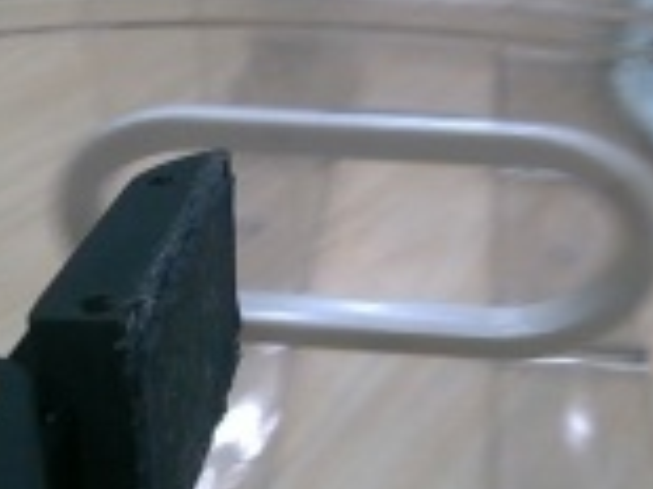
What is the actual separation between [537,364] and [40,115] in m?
0.204

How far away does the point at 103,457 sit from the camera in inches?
2.89

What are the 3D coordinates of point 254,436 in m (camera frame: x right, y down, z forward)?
(-0.018, 0.048, 0.241)

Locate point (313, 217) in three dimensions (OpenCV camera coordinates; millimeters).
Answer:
(-4, -9, 300)

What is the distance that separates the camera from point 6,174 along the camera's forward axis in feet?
1.051

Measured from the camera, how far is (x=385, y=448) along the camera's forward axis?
23.7 cm

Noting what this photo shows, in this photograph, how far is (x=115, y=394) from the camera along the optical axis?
72 mm

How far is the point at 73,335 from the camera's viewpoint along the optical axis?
0.232 ft

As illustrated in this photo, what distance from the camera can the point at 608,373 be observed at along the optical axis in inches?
9.88

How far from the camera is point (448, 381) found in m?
0.251

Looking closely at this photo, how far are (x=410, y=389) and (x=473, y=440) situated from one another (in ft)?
0.073

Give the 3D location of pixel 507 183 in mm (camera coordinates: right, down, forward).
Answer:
(62, -21, 310)

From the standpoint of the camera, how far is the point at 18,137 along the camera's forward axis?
337 millimetres

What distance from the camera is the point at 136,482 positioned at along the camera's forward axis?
74 millimetres
